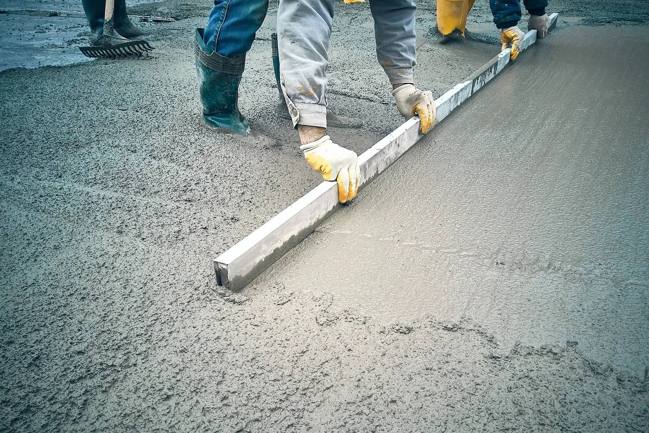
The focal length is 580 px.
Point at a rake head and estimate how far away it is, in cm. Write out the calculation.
Pixel: (118, 50)
Endpoints: (82, 52), (153, 48)
Span in pixels = √((153 − 82)² + (52 − 48)²) = 71 px
Real span ≈ 35.0 cm
Distance from the camera = focal length × real span / span in pixels = 580 × 35.0 / 71 = 285.9 cm
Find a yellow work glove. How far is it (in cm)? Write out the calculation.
Pixel: (334, 165)
Endpoints: (313, 142), (358, 191)
Span in pixels = √((358 − 313)² + (191 − 142)²) = 67 px
Real span ≈ 17.7 cm
Distance from the camera = focal length × real span / span in pixels = 580 × 17.7 / 67 = 153.2 cm
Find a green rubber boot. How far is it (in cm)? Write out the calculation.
Pixel: (220, 87)
Endpoints: (203, 29), (233, 131)
Span in pixels = √((233 − 203)² + (131 − 29)²) = 106 px
Real span ≈ 36.5 cm
Distance from the camera = focal length × real span / span in pixels = 580 × 36.5 / 106 = 199.7 cm
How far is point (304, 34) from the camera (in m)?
1.506
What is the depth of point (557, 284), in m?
1.300
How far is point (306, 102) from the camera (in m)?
1.530
